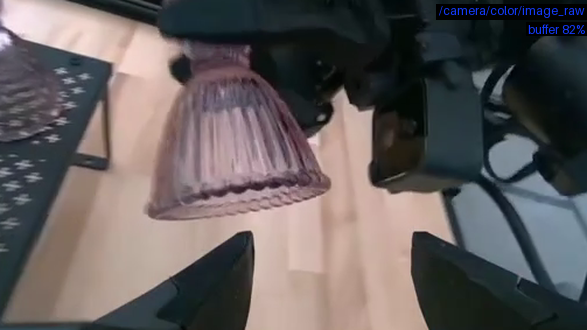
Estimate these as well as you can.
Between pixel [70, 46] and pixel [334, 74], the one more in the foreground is pixel [334, 74].
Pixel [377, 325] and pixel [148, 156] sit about 31.1 cm from each other.
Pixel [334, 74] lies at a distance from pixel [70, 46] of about 42.5 cm.
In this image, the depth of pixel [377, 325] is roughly 39.2 cm.
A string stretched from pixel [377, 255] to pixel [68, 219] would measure 33.1 cm.
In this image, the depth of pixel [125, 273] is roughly 33.9 cm.
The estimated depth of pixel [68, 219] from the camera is 35.1 cm.
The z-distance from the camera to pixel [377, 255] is 44.9 cm.
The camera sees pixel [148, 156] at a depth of 42.4 cm.
